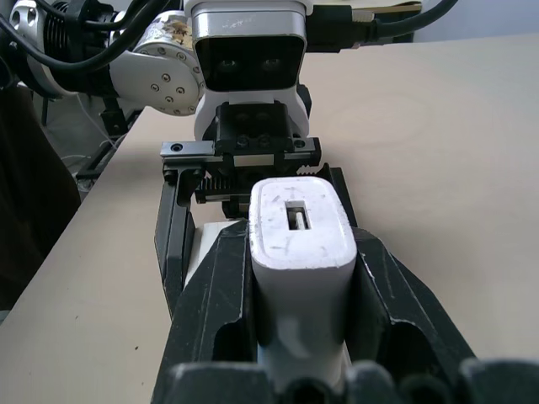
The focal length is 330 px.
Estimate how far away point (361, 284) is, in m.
0.07
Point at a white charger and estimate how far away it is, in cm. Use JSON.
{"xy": [304, 250], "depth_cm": 6.9}
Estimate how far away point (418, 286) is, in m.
0.07
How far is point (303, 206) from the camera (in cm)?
8.0
